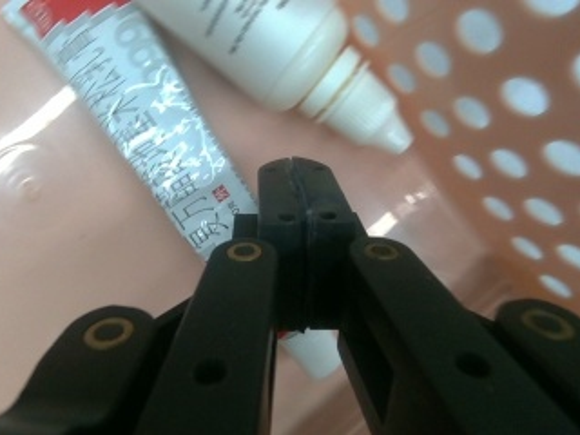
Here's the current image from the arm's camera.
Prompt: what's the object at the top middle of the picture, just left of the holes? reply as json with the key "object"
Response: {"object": "bottle"}

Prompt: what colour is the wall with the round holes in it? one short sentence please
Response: the wall with the round holes is orange.

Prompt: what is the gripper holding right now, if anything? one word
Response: nothing

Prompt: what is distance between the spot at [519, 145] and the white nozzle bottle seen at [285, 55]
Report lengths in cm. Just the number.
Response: 5.6

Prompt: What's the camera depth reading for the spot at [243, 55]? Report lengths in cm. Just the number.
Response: 9.6

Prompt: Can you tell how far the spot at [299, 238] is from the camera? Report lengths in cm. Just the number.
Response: 8.4

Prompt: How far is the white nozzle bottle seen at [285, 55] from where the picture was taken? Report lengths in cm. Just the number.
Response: 9.3

